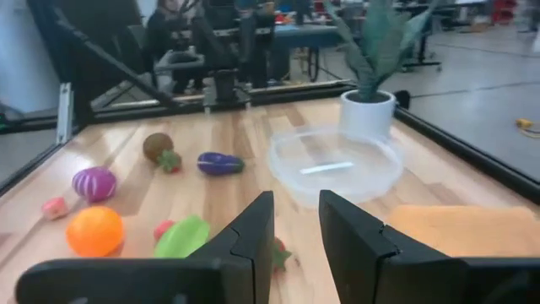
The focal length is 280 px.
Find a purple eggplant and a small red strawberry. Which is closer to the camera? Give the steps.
Purple eggplant: pixel (216, 164), depth ≈ 42.6 cm
Small red strawberry: pixel (282, 254), depth ≈ 26.1 cm
Depths: 26.1 < 42.6
Closer: small red strawberry
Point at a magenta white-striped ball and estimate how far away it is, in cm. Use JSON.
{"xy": [94, 180], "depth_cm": 37.2}
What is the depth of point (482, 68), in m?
4.330
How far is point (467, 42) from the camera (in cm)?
519.1
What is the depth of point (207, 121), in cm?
65.8
